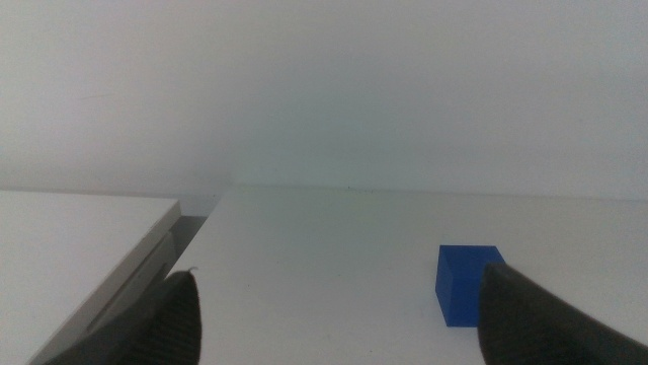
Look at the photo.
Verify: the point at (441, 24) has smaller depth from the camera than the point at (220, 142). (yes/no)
Yes
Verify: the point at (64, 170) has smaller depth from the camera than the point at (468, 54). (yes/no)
No
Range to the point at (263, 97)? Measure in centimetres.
~61.1 centimetres
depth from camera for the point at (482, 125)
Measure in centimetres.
~60.2 centimetres
